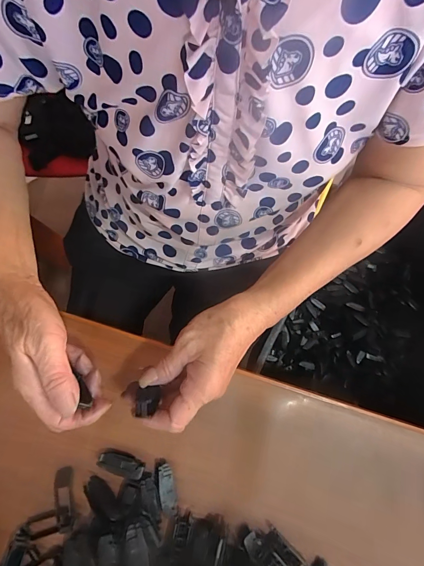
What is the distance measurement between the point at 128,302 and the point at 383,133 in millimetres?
410

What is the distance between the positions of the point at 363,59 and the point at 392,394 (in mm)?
841

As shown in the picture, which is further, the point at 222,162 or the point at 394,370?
the point at 394,370

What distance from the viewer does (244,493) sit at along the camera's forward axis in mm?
351

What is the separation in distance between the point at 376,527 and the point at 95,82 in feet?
1.661

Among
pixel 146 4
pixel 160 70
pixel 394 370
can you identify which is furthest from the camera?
pixel 394 370

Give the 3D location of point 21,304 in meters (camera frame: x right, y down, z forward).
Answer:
(-0.147, 0.016, 0.252)

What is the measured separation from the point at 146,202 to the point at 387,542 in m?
0.441

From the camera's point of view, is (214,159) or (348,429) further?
(348,429)

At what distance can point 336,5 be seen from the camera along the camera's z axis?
0.181 meters

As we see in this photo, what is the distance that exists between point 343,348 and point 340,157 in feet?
2.304

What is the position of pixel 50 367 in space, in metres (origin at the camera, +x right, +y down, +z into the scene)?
(-0.119, 0.062, 0.241)

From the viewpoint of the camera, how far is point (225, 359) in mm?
270

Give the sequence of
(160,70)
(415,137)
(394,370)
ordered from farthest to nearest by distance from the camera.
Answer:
1. (394,370)
2. (415,137)
3. (160,70)

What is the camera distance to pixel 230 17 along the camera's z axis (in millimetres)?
182

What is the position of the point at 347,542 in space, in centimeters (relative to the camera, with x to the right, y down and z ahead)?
(14.0, 26.9, 33.9)

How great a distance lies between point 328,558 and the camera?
1.100 ft

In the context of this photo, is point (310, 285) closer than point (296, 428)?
Yes

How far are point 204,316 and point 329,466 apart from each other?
0.230m

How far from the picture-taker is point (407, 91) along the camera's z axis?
240 mm

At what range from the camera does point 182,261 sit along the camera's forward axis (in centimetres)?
45.1

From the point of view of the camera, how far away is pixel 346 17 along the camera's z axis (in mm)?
187

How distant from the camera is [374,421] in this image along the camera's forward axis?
0.353 meters
